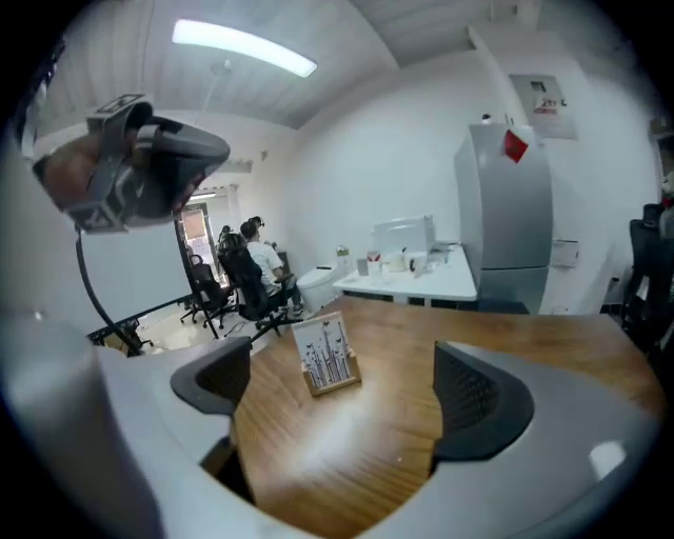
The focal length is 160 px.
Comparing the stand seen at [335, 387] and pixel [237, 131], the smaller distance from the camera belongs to the stand seen at [335, 387].
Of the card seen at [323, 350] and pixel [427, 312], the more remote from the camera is pixel [427, 312].
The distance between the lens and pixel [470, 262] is 100.1 centimeters.
